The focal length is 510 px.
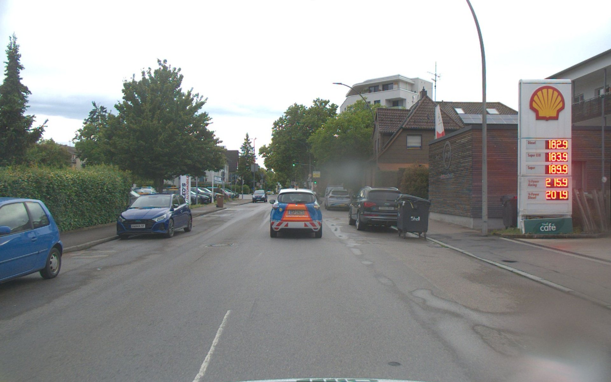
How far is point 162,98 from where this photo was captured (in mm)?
31316

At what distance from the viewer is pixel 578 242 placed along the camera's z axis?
15987mm

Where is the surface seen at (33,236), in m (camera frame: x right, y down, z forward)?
(-4.69, 0.78, 8.70)

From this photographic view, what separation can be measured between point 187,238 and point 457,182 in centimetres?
1180

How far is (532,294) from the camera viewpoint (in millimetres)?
8217

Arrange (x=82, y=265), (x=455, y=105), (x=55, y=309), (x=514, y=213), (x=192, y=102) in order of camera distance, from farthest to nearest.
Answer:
1. (x=455, y=105)
2. (x=192, y=102)
3. (x=514, y=213)
4. (x=82, y=265)
5. (x=55, y=309)

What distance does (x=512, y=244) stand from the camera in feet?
50.9

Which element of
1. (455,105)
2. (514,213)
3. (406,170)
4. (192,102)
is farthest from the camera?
(455,105)

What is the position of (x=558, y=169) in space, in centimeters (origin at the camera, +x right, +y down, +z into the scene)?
(840, -58, 1738)

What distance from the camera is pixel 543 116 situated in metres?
17.4

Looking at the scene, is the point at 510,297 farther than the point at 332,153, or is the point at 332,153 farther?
the point at 332,153

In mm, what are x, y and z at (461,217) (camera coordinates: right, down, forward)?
(6424, 1200, 21857)

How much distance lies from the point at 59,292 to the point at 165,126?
24646 millimetres

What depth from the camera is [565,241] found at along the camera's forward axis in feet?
52.9

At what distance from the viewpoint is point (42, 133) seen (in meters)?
18.6

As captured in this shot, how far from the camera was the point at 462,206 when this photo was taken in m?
21.6

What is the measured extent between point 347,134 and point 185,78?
77.3 feet

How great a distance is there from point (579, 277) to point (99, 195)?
55.8ft

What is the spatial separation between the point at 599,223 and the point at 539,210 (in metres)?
2.35

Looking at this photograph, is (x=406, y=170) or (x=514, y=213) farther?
(x=406, y=170)

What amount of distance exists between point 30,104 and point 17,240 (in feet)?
43.0

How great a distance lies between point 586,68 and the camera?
32.1 meters

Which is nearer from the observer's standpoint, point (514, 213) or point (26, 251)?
point (26, 251)
